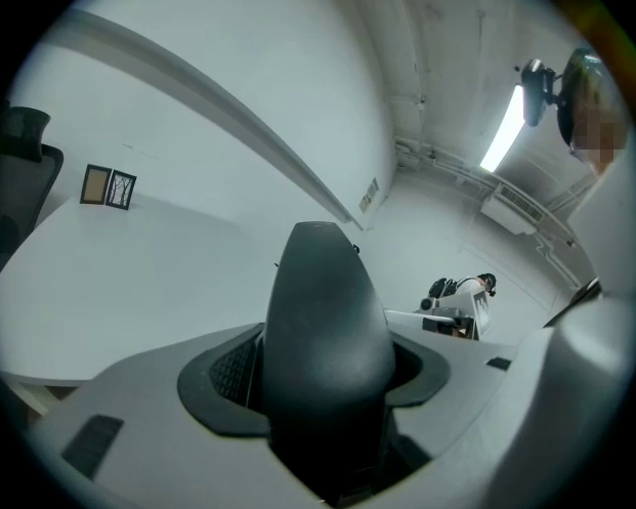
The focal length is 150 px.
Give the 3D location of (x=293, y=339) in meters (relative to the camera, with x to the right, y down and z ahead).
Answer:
(-0.013, 0.045, 0.075)

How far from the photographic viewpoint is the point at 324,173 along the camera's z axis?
1.338 m

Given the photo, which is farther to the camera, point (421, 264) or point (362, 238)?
point (362, 238)

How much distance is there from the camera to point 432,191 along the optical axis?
235.0cm

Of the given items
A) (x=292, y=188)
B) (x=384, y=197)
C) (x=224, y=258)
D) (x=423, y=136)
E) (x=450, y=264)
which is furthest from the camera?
(x=384, y=197)

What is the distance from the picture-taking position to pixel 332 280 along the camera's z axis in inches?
3.98

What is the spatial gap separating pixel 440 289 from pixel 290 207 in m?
1.755

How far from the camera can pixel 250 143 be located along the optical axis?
86.5 centimetres

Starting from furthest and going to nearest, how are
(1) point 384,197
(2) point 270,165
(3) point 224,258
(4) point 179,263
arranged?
1. (1) point 384,197
2. (2) point 270,165
3. (3) point 224,258
4. (4) point 179,263

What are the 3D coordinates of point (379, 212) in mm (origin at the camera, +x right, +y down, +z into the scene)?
(1185, -809, 2801)

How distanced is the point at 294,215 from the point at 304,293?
5.068 feet

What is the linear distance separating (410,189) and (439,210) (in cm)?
67.5

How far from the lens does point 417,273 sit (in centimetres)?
234.3

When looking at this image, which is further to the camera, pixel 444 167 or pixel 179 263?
pixel 444 167

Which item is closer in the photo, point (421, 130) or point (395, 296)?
point (421, 130)

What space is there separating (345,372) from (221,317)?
42.4 centimetres

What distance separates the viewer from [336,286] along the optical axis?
0.323ft

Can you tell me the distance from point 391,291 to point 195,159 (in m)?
2.955

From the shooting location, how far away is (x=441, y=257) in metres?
2.187

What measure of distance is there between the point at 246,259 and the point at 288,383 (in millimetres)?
784

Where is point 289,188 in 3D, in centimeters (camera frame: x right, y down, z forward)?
(-26.1, -59.7, 132.6)

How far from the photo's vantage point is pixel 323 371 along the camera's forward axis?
6.4 centimetres

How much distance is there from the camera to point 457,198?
211.9cm
